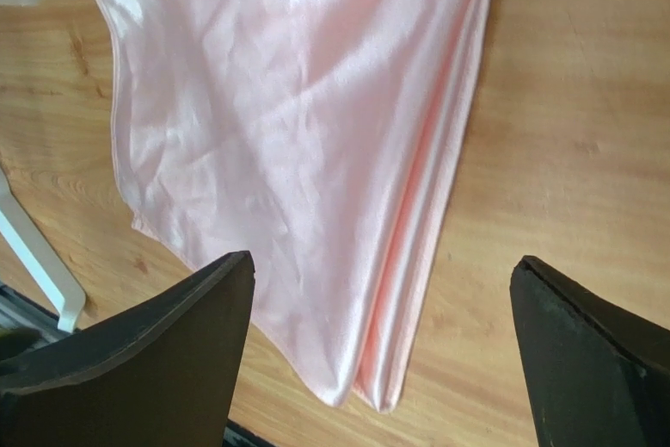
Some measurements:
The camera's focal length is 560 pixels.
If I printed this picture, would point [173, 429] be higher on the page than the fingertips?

No

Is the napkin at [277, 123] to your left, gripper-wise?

Yes

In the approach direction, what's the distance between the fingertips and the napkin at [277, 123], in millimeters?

145

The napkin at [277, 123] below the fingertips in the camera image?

No

